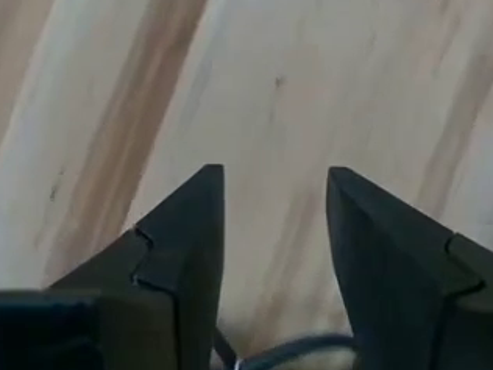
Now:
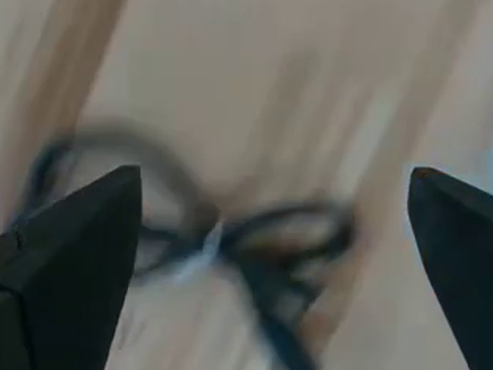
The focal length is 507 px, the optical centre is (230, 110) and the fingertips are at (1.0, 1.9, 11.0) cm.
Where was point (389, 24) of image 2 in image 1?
[388, 160]
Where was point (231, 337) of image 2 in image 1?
out of view
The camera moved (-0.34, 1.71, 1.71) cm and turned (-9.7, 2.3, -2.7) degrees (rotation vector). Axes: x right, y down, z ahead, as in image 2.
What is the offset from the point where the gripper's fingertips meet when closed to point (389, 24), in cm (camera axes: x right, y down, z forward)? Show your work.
Match in image 1: (388, 160)
Lens distortion: small
With the camera's turn undone = (388, 160) rotated by (9.7, -2.3, 2.7) degrees = (365, 81)
Disparity in y = 81 - 24 = 57 px
Pixels from centre = 81 - 110 = -29 px
Depth = (focal length * move down - pixels from centre * move ahead) / disparity = (507 * 1.71 - (-29) * 1.71) / 57 = (866.97 - (-49.59)) / 57 = 916.56 / 57 = 16.1 cm
Right of the camera = (x - centre x) * depth / focal length = (389 - 230) * 16.1 / 507 = 5.0 cm
Down from the camera = (y - centre y) * depth / focal length = (24 - 110) * 16.1 / 507 = -2.7 cm
Offset = (right, down, depth) - fingertips = (5.0, -2.7, 16.1) - (1.0, 1.9, 11.0) = (4.0, -4.6, 5.1) cm
Between the fingers? no
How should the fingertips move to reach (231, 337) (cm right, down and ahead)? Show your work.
Match in image 1: out of view, so can't triangulate
Depth by eye ≈ 17.0 cm
Right of the camera = (x - centre x) * depth / focal length = (231 - 230) * 17.0 / 507 = 0.0 cm
Down from the camera = (y - centre y) * depth / focal length = (337 - 110) * 17.0 / 507 = 7.6 cm
Offset = (right, down, depth) - fingertips = (0.0, 7.6, 17.0) - (1.0, 1.9, 11.0) = (-1.0, 5.7, 6.0) cm
Between the fingers? no
